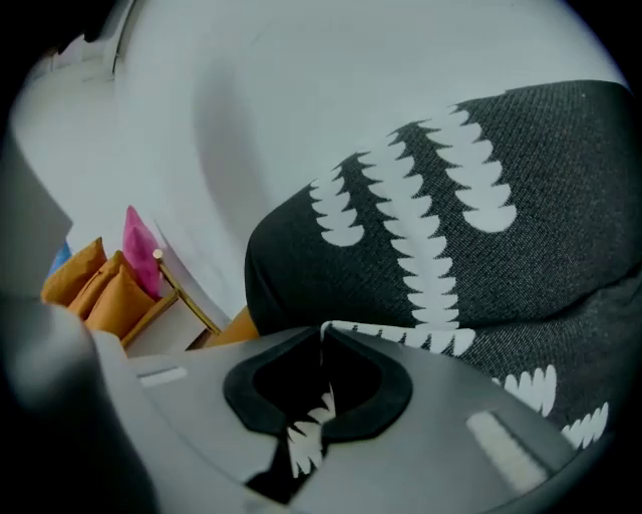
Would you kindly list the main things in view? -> A black item with white scalloped shapes, orange cushions, a pink cushion, something blue, a gold-coloured frame, and parts of a grey gripper against pale surroundings.
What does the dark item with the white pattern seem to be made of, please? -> Woven fabric
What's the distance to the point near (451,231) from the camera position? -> 9.6 cm
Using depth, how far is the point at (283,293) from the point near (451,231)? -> 21.6 cm
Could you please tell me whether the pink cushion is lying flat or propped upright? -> Propped upright
